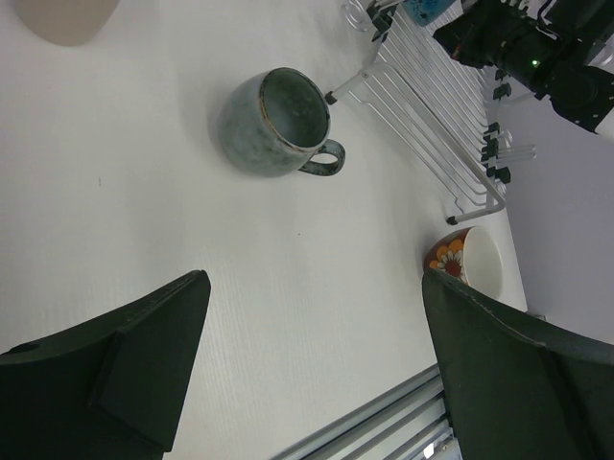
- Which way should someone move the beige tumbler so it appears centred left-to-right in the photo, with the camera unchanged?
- right
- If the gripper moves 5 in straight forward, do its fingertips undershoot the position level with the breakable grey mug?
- yes
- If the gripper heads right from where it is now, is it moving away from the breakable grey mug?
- yes
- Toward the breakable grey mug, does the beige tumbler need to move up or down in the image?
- down
